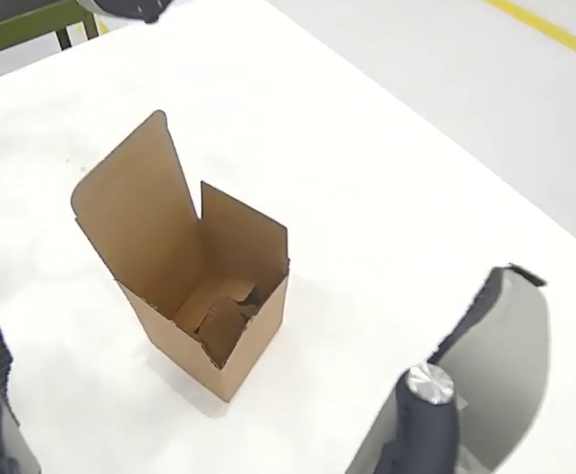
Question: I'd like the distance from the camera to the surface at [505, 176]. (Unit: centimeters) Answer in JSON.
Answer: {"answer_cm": 135.6}

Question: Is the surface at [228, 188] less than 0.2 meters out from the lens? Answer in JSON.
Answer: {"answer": false}

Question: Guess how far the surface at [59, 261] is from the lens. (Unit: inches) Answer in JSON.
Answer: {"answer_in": 14.9}

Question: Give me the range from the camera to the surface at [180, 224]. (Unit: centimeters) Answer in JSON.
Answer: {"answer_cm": 30.8}

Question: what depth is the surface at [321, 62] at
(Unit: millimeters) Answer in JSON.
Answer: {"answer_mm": 564}

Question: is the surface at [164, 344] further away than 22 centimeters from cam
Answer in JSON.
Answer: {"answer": true}

